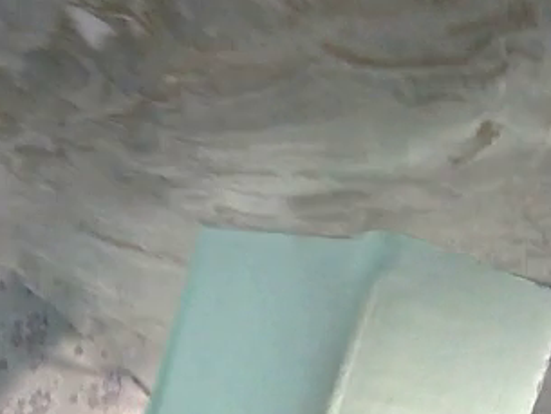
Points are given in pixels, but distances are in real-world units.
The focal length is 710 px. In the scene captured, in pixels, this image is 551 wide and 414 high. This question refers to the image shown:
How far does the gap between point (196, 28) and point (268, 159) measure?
0.058m

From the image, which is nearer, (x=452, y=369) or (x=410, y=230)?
(x=452, y=369)

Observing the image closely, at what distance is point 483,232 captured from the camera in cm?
22.6

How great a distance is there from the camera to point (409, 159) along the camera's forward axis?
220 millimetres

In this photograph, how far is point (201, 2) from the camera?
0.718 ft

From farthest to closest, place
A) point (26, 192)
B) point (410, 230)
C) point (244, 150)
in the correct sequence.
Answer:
point (26, 192) > point (244, 150) > point (410, 230)

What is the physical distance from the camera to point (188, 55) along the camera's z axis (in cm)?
24.4

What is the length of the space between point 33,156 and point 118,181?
3.05 inches

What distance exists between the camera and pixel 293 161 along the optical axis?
257 mm

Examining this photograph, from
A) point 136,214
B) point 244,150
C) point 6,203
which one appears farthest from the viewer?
point 6,203

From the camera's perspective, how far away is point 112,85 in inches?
11.45

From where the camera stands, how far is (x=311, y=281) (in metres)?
0.140

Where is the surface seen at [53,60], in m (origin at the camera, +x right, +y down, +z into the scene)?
(-0.095, -0.062, 0.303)

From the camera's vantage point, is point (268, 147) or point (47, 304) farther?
point (47, 304)

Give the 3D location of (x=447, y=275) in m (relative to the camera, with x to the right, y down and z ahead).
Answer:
(0.028, 0.011, 0.116)

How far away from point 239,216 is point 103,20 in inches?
4.04

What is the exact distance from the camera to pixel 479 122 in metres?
0.191

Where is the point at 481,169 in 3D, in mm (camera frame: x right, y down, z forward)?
(58, -10, 204)

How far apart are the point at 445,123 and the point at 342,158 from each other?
0.047 meters

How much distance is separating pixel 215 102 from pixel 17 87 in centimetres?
14.2

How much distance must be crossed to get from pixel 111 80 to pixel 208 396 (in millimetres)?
152

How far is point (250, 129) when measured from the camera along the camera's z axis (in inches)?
10.12

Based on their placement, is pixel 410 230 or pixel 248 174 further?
pixel 248 174
